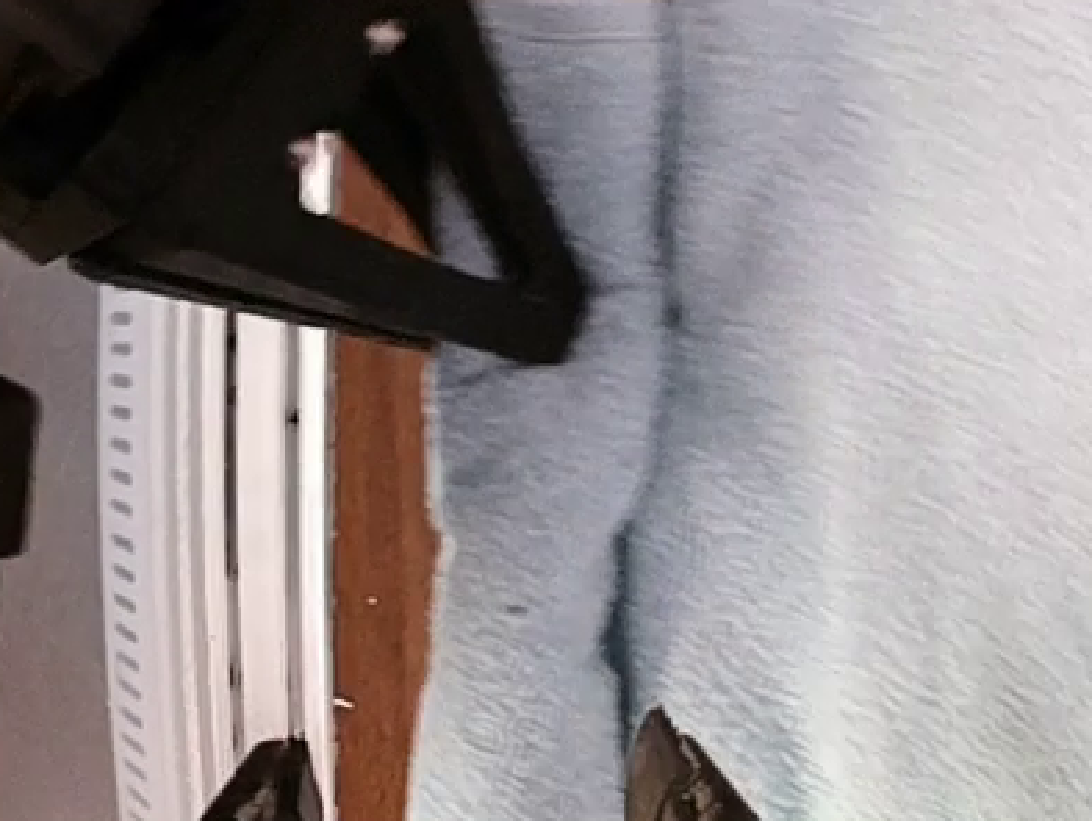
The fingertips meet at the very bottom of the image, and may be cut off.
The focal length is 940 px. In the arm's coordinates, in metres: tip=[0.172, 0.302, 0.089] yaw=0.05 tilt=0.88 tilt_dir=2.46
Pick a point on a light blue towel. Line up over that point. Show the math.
Light blue towel: pixel (979, 583)
Going straight down, the gripper lands at: (741, 652)
Offset right in the picture: about 0.039 m
Offset up in the picture: about 0.012 m
Picture right, in the arm's axes = (cos(yaw), sin(yaw)) = (cos(0.05), sin(0.05)) = (0.999, 0.050)
Picture up, in the arm's axes = (-sin(yaw), cos(yaw)) = (-0.050, 0.999)
Move = offset right * picture right + offset up * picture up = 0.039 * (0.999, 0.050) + 0.012 * (-0.050, 0.999) = (0.038, 0.014) m
New position = tip + move = (0.172, 0.302) + (0.038, 0.014) = (0.210, 0.316) m
Distance to move = sqrt(0.038^2 + 0.014^2) = 0.040 m
Lined up before moving (within 0.02 m)? 0.040 >= 0.02, so no
